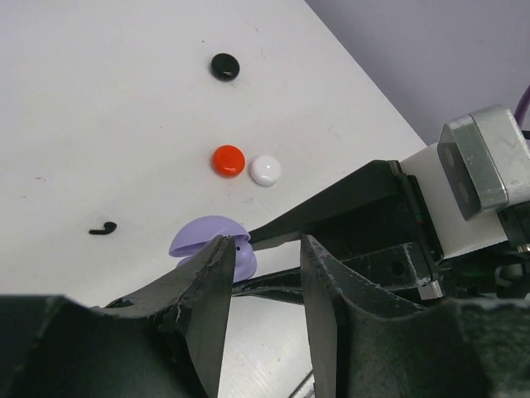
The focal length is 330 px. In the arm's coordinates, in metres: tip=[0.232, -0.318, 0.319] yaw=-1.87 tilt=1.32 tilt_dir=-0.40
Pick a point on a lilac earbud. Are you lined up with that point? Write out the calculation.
Lilac earbud: pixel (197, 232)
Where the gripper would land, going straight down: (236, 264)
Gap right in the picture ~ -0.024 m
Gap up in the picture ~ 0.014 m
Picture right, in the arm's axes = (cos(yaw), sin(yaw)) = (cos(-1.87), sin(-1.87)) = (-0.295, -0.956)
Picture up, in the arm's axes = (-sin(yaw), cos(yaw)) = (0.956, -0.295)
Move = gap right * picture right + gap up * picture up = -0.024 * (-0.295, -0.956) + 0.014 * (0.956, -0.295) = (0.020, 0.019) m
Target = tip + move = (0.232, -0.318) + (0.020, 0.019) = (0.252, -0.299) m
Distance to move = sqrt(0.020**2 + 0.019**2) = 0.028 m
Lined up (within 0.02 m)? 0.028 >= 0.02, so no
